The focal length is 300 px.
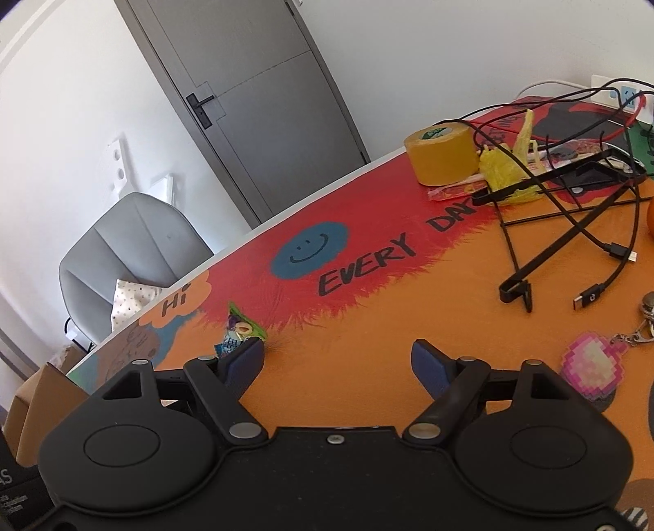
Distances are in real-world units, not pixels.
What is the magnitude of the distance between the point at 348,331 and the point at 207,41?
1.802 meters

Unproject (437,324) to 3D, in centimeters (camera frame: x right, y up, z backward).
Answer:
(6.8, -3.7, -19.4)

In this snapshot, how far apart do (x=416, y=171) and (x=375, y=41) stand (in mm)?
943

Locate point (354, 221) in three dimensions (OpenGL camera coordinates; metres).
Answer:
(0.021, 0.054, -0.338)

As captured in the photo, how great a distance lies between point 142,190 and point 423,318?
6.151 feet

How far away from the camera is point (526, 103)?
0.403 metres

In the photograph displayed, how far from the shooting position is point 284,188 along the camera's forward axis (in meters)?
1.828

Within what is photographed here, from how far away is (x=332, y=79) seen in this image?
1558mm

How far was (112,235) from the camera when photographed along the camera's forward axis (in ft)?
2.445

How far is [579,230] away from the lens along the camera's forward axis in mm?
170

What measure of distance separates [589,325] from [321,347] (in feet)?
0.619

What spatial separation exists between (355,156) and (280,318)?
1.780m

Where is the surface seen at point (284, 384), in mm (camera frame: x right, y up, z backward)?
(-38, -85, -211)

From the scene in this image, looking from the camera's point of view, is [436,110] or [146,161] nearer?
[436,110]

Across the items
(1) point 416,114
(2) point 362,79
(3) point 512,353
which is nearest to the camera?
(3) point 512,353

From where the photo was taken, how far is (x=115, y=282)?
2.408 ft

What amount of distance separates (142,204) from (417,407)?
0.918 m

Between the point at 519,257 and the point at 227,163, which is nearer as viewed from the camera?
the point at 519,257

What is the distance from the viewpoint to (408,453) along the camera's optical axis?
5.0cm

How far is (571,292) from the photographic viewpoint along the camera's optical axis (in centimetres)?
15.8

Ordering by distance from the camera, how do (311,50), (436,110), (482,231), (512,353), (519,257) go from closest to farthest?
(512,353)
(519,257)
(482,231)
(436,110)
(311,50)

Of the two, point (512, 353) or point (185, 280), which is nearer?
point (512, 353)

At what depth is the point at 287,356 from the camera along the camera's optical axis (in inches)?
9.08
